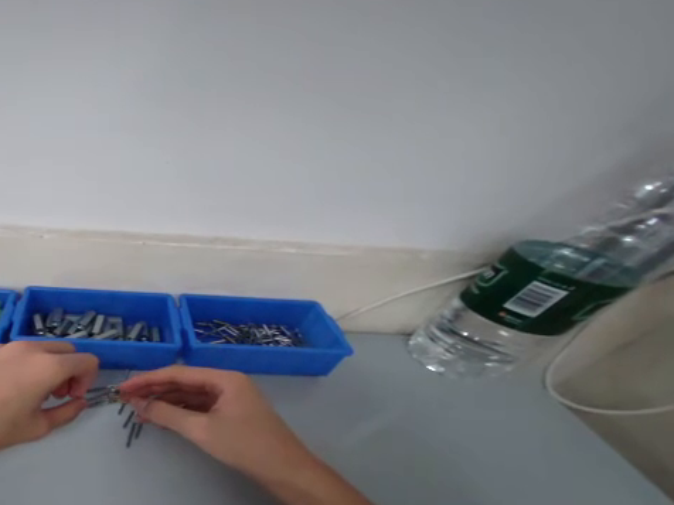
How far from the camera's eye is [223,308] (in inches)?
17.50

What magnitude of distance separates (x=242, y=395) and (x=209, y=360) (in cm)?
13.0

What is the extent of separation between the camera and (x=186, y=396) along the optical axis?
32.1 cm

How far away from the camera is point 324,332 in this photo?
1.533 feet

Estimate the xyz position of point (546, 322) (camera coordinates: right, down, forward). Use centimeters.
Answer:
(15.8, 8.3, 47.8)

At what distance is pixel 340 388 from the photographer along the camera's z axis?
1.559ft

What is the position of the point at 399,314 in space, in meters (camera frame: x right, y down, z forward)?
(0.064, 0.088, 0.553)

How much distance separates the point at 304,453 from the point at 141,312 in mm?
229

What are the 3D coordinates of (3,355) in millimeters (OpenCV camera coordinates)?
(-179, 72, 205)

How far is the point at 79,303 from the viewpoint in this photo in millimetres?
378

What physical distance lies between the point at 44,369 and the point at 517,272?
15.51 inches

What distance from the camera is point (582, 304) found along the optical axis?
47.1 cm

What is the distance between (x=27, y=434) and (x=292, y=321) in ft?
1.07

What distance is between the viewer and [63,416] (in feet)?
0.76

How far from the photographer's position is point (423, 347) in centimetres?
55.5

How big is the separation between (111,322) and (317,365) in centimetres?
20.0

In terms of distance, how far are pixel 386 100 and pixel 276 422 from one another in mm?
1081

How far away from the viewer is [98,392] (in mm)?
312
